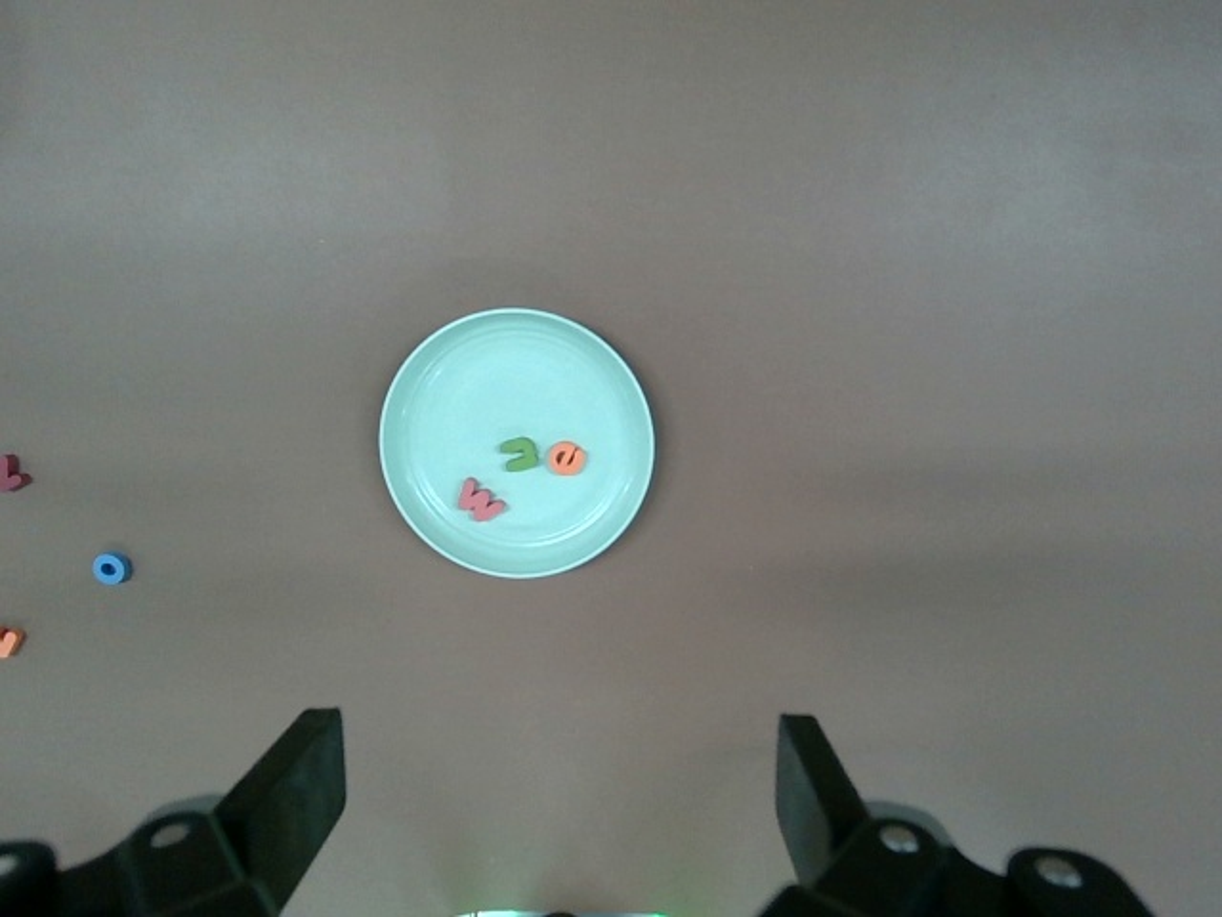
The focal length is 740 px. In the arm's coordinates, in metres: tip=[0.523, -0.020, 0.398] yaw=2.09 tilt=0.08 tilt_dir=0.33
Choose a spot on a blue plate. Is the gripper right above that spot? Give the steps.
Blue plate: at (503, 373)
Going straight down, the gripper lands at: (604, 438)
Gap right in the picture ≈ -0.073 m
Gap up in the picture ≈ 0.049 m
Picture right, in the arm's axes = (cos(yaw), sin(yaw)) = (cos(2.09), sin(2.09)) = (-0.496, 0.868)
Picture up, in the arm's axes = (-sin(yaw), cos(yaw)) = (-0.868, -0.496)
Move = gap right · picture right + gap up · picture up = -0.073 · (-0.496, 0.868) + 0.049 · (-0.868, -0.496) = (-0.006, -0.088) m
New position = tip + move = (0.523, -0.020) + (-0.006, -0.088) = (0.517, -0.108) m
Distance to move = √((-0.006)² + (-0.088)²) = 0.088 m
Lined up (within 0.02 m)? 0.088 ≥ 0.02, so no
